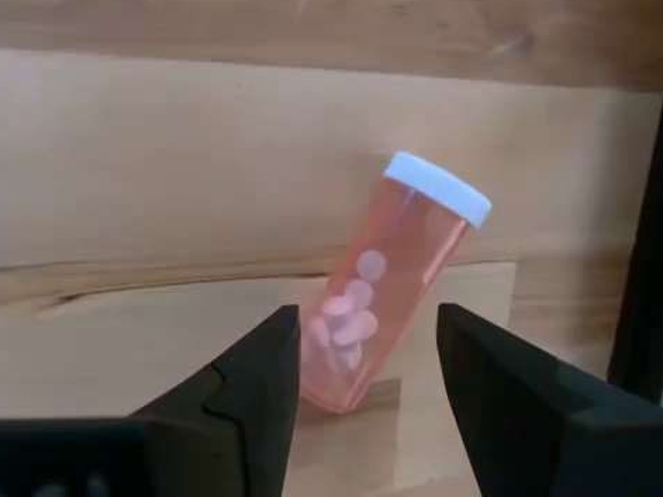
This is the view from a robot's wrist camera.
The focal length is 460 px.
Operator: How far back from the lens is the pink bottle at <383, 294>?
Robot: 12.2cm
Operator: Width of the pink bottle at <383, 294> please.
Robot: 2.5cm
